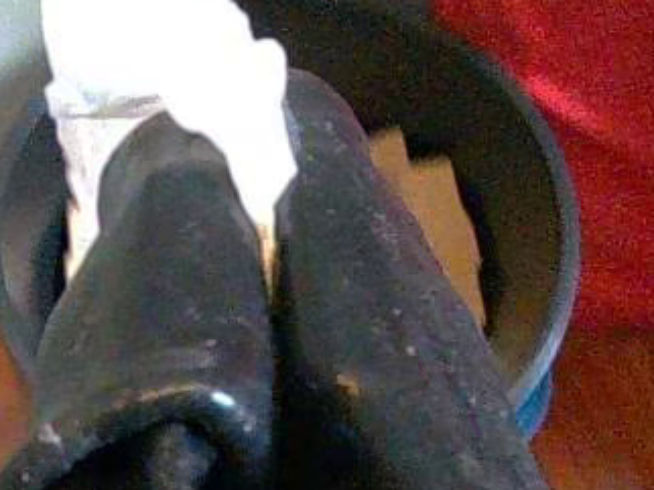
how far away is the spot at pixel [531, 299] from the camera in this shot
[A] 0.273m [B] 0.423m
B
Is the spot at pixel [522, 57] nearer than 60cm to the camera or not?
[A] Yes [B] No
A
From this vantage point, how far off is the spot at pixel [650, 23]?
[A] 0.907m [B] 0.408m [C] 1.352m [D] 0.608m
B
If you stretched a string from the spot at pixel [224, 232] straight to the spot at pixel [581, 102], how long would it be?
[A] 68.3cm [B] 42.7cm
B
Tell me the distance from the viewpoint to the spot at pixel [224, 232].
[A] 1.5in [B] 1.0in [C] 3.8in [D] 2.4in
D
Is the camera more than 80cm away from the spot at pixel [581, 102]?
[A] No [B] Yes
A
